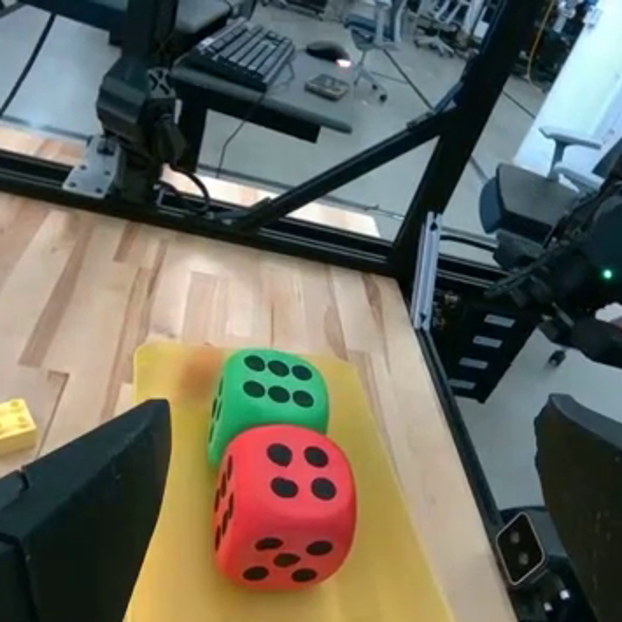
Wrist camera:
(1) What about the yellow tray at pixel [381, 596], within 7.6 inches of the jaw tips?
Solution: Nope.
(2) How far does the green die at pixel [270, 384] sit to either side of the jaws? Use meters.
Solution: Left by 0.031 meters.
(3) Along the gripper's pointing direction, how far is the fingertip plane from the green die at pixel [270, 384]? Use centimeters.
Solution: 28.4 centimeters.
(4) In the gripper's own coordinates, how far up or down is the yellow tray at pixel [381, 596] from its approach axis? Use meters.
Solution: Down by 0.266 meters.
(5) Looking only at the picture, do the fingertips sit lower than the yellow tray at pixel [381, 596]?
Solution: Nope.
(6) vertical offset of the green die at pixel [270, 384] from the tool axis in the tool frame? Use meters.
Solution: Down by 0.133 meters.
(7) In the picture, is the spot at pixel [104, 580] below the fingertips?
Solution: Yep.
